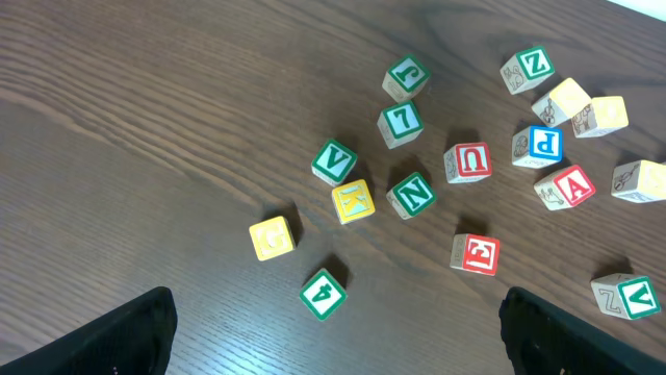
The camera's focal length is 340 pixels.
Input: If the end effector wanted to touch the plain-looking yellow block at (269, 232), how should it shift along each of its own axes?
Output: 5.5 cm to the left, 8.5 cm down and 16.6 cm forward
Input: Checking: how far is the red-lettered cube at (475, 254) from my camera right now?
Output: ~28.3 cm
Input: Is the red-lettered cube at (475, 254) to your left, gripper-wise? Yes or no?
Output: no
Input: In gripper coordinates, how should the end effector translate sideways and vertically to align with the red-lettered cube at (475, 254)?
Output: 11.8 cm to the right and 10.3 cm down
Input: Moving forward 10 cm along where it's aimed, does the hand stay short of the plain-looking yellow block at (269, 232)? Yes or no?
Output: yes
